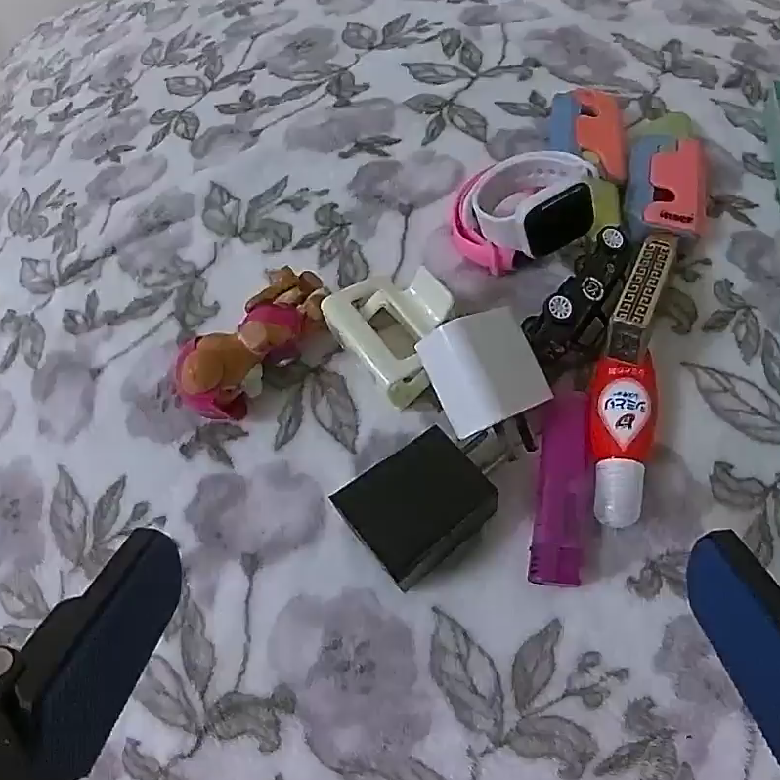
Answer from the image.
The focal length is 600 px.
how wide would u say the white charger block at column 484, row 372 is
1.6 inches
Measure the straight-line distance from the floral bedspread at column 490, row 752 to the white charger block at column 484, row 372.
5.7 inches
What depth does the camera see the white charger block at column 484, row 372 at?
8.6 inches
